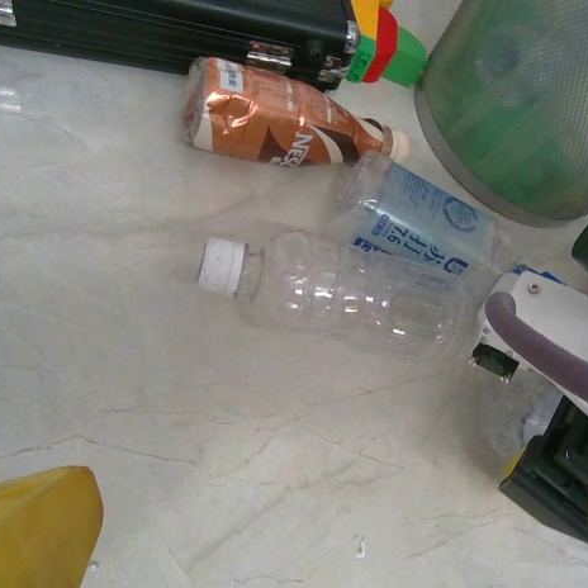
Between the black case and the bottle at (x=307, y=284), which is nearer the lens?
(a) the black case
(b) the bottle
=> b
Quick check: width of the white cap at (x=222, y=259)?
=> 2.1 centimeters
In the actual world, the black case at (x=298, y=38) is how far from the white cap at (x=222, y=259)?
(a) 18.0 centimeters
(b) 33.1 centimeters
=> a
